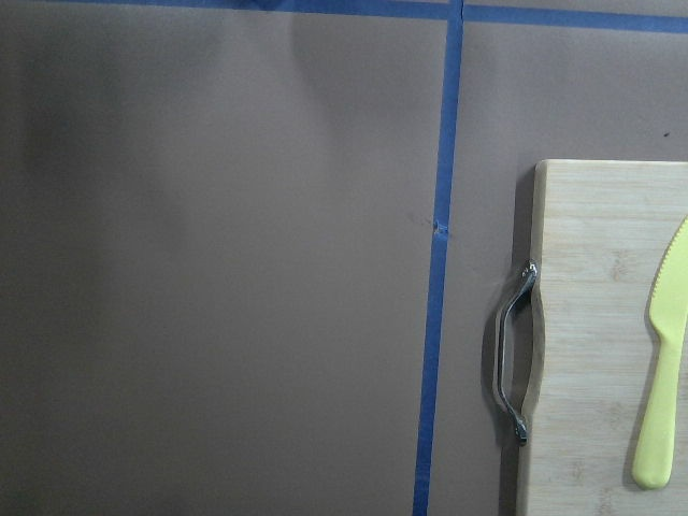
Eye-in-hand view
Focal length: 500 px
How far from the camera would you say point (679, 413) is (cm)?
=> The depth is 30.4 cm.
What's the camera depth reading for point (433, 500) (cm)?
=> That's 32.7 cm.
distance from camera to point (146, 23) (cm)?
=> I'd say 30.4 cm.
